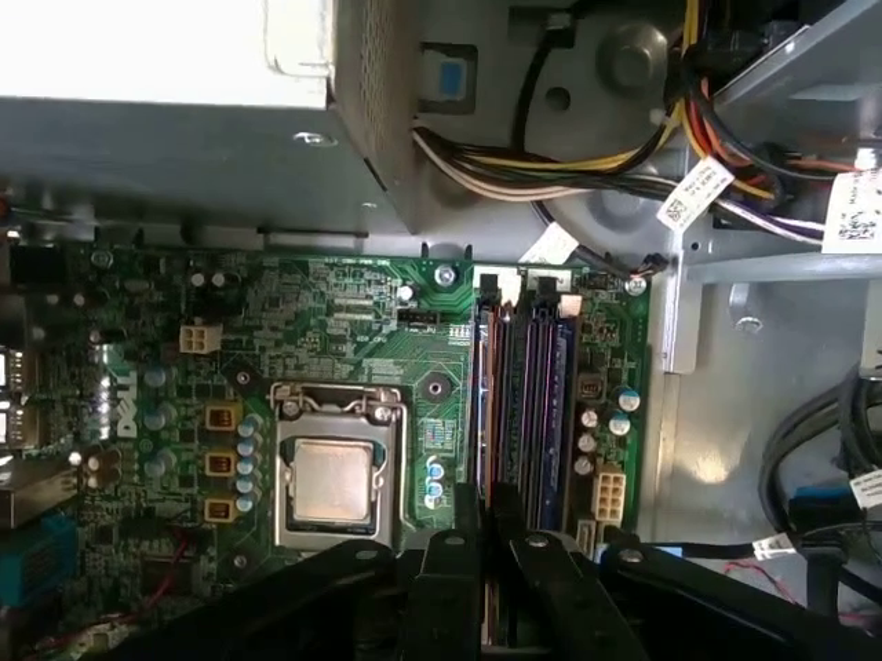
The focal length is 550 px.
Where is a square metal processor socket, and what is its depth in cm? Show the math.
Position in the image: (332, 481)
Opposite edges: (331, 522), (333, 441)
Size in the image = √((333 - 331)² + (522 - 441)²) = 81 px
Actual size ≈ 3.3 cm
Depth = focal length · actual size / size in the image = 550 · 3.3 / 81 = 22.4 cm
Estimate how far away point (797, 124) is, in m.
0.172
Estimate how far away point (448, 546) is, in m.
0.114
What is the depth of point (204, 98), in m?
0.065
